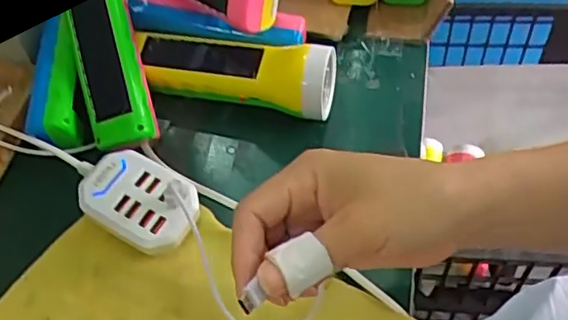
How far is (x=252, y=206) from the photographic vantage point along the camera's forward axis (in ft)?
0.93

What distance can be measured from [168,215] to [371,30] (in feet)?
0.81

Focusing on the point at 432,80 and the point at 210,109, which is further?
the point at 432,80

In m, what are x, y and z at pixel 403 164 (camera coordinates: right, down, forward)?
(0.057, 0.002, 0.288)

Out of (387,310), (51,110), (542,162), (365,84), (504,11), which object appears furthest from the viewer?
(504,11)

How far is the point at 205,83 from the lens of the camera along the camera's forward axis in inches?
17.30

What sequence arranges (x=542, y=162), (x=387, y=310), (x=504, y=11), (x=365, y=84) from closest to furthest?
(x=542, y=162) < (x=387, y=310) < (x=365, y=84) < (x=504, y=11)

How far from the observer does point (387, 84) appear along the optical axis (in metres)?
0.48

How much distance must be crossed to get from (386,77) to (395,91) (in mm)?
17

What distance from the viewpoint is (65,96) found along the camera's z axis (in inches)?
16.40

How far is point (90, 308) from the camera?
0.37 meters

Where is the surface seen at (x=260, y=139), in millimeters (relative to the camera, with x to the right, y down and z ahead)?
(-18, -15, 449)

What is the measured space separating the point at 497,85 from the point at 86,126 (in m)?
0.72

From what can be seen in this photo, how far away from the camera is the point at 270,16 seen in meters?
0.43

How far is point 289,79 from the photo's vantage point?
0.43 metres

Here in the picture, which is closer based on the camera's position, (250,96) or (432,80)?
(250,96)

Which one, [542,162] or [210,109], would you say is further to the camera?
[210,109]

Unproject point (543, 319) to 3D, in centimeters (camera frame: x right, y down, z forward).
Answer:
(18.7, 11.5, 43.2)

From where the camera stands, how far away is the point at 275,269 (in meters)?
0.26

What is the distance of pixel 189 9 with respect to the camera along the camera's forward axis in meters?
0.45

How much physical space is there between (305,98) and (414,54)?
124 mm

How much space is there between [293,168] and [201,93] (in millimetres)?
181

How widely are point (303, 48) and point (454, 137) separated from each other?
1.790 ft
